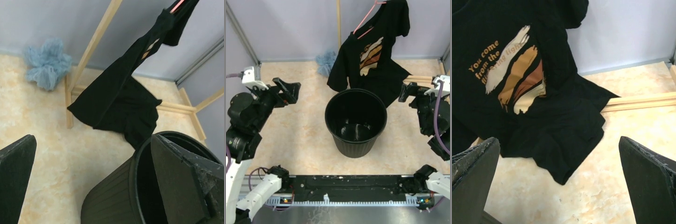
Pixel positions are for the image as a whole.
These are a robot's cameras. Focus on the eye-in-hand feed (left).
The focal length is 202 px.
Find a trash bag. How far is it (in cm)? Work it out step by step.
Position in the image: (48, 63)
Endpoints: (25, 74), (70, 56)
Span in pixels = sqrt((70 - 25)^2 + (74 - 56)^2) = 48 px
True span ≈ 15.2 cm
Depth = focal length * true span / span in pixels = 202 * 15.2 / 48 = 64.0 cm
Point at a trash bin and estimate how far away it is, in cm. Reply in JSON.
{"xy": [111, 200], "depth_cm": 34.6}
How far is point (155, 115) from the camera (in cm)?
77.2
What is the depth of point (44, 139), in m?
0.56
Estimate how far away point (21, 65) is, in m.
0.66
